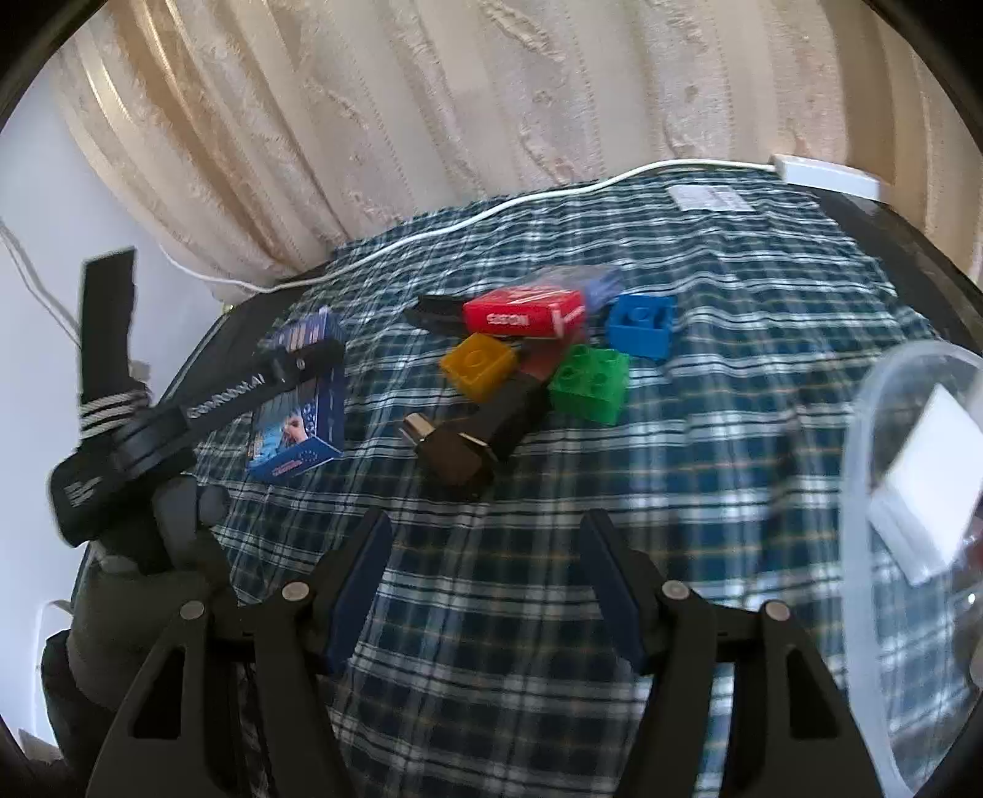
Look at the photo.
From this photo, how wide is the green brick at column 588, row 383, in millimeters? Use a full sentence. The green brick at column 588, row 383 is approximately 34 mm in width.
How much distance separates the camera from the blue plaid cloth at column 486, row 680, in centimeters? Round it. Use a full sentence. From the lens, the blue plaid cloth at column 486, row 680 is about 12 cm away.
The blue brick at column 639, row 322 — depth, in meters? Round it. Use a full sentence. The blue brick at column 639, row 322 has a depth from the camera of 0.18 m.
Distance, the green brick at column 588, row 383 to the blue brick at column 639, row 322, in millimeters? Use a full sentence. The distance separating the green brick at column 588, row 383 and the blue brick at column 639, row 322 is roughly 50 mm.
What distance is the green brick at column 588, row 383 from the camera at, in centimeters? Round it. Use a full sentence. The green brick at column 588, row 383 lies at roughly 17 cm from the camera.
